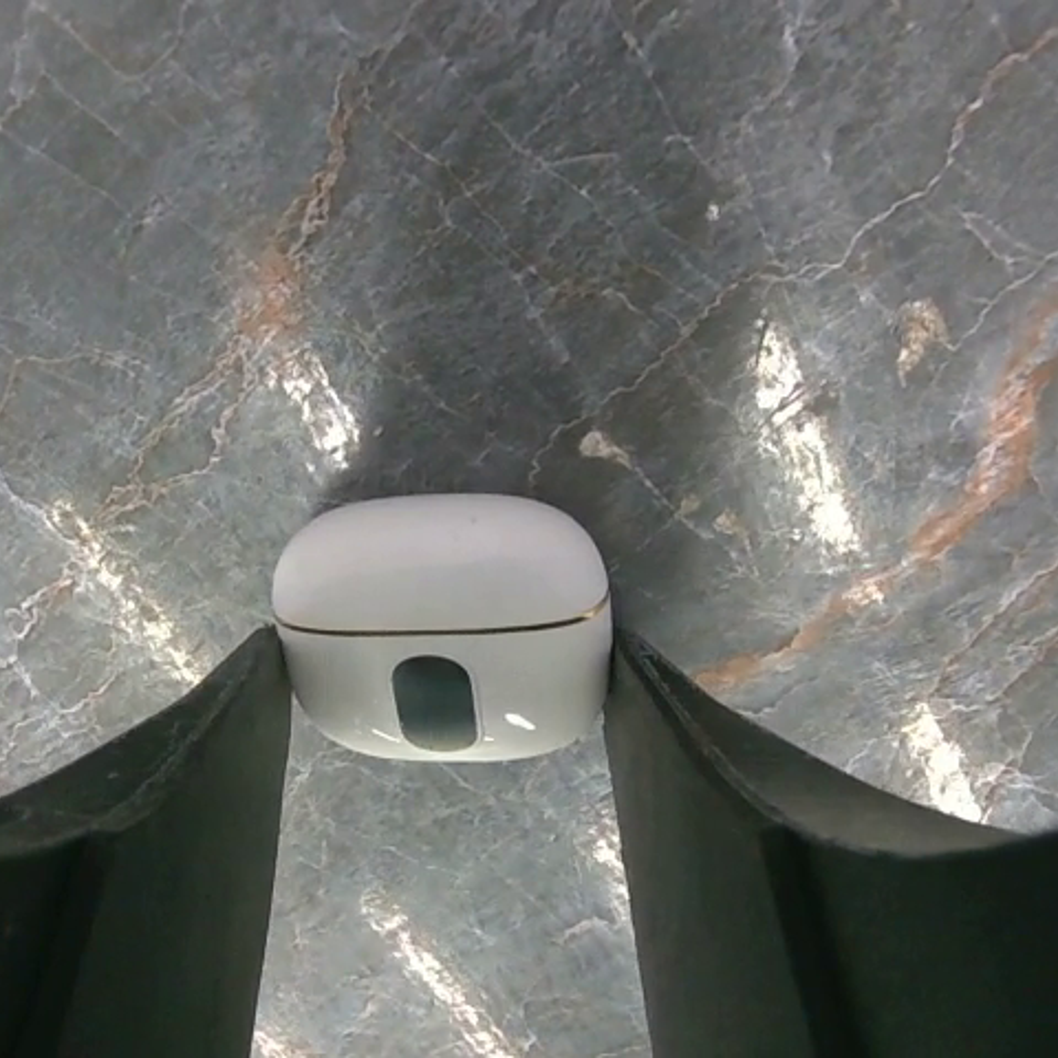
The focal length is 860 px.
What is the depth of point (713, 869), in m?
0.08
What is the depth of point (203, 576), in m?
0.16
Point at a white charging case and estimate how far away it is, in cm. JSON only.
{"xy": [446, 627], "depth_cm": 12.8}
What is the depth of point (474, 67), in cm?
11.5
